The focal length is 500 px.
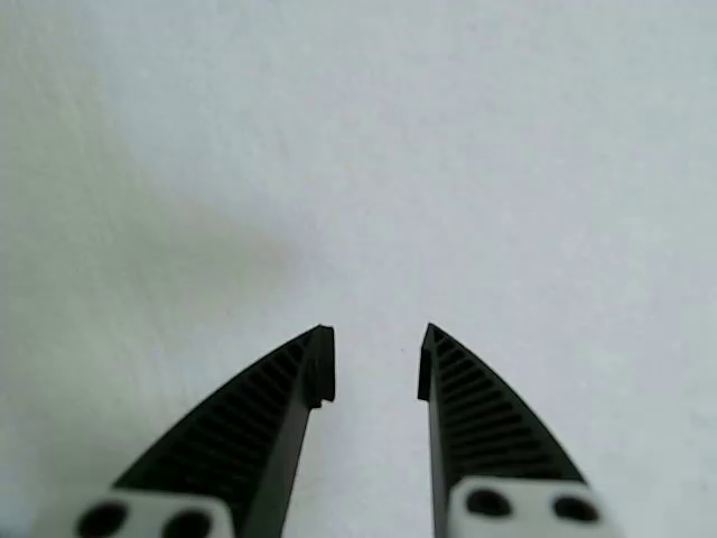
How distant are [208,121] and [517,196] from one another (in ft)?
0.352

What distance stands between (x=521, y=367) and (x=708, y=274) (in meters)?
0.069

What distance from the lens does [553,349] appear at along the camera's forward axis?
17.9cm

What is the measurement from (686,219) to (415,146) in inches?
3.66

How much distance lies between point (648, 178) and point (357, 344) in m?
0.112

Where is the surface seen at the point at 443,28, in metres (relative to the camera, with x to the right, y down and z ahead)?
(0.027, -0.077, 0.163)

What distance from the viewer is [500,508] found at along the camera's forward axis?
0.075 m

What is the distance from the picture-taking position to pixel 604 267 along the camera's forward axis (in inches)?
6.80

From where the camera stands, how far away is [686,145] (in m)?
0.164

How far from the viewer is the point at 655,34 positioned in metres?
0.159

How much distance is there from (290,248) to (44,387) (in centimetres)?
11.1

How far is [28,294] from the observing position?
7.42 inches

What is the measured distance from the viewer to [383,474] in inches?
7.54

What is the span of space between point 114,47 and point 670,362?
21.8 centimetres

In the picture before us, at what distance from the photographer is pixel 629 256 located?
0.171m

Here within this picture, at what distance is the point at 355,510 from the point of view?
0.195 m

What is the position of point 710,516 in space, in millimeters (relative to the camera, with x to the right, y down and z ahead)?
(131, 92, 186)

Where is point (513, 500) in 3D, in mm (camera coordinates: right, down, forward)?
(23, 34, 74)
